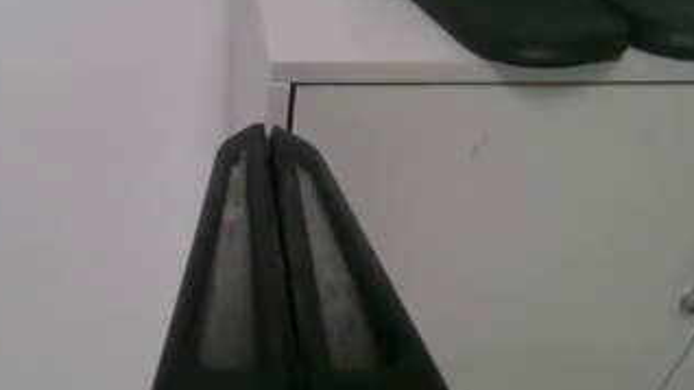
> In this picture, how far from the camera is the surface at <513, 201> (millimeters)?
approx. 405 mm
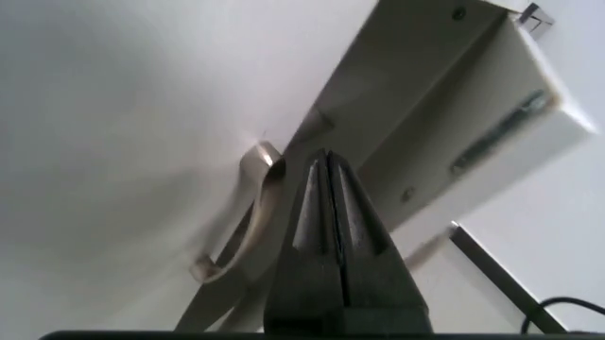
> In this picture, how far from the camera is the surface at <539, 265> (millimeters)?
approx. 937 mm
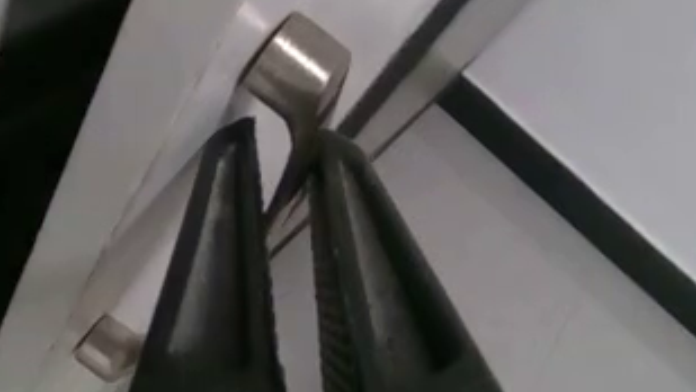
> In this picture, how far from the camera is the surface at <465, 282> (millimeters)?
approx. 1196 mm
